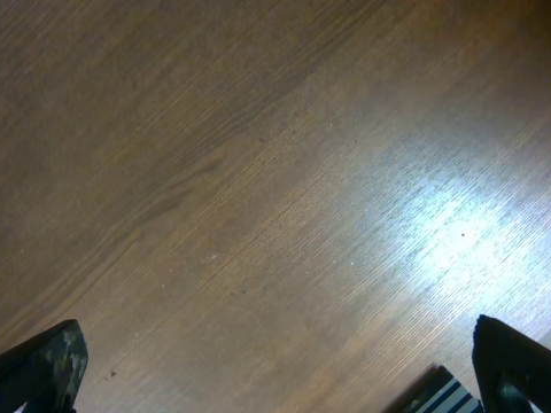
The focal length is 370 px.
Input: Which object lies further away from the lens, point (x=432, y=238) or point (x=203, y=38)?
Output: Point (x=432, y=238).
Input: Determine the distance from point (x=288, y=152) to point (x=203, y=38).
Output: 125 mm.
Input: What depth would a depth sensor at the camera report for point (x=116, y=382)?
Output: 360 mm.
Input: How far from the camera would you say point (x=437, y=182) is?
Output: 370 mm.
